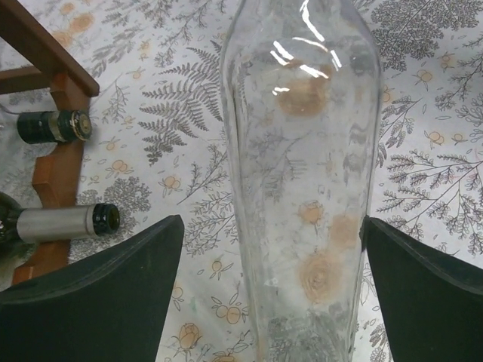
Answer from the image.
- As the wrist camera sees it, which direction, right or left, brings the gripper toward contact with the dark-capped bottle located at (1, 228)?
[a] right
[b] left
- [b] left
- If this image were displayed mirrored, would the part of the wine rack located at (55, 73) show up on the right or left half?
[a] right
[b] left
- [a] right
